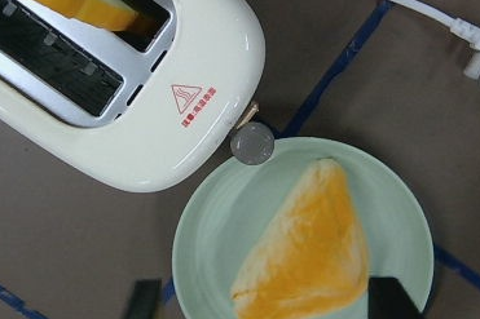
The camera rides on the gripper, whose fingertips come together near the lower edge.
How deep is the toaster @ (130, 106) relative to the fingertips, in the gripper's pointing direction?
156 millimeters.
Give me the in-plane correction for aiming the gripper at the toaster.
Left: 59 millimeters, up: 37 millimeters.
